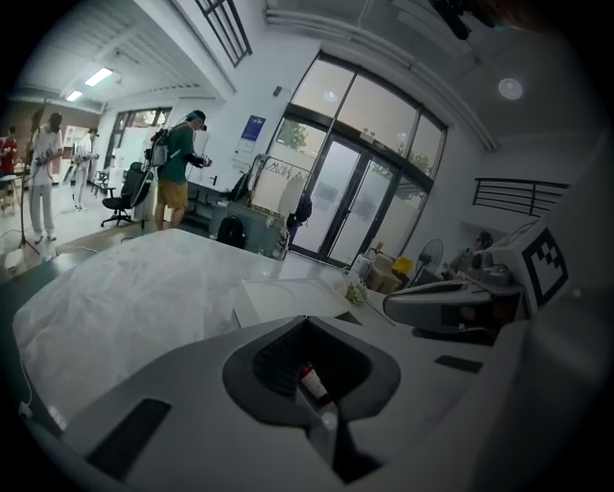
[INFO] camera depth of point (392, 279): 2.3 metres.
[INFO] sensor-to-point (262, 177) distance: 2.4 metres.
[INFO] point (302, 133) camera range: 2.3 metres.
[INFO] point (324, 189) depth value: 2.6 metres.
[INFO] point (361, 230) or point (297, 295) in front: Point (297, 295).
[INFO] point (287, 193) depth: 2.4 metres.
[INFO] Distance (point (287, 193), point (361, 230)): 1.6 metres.
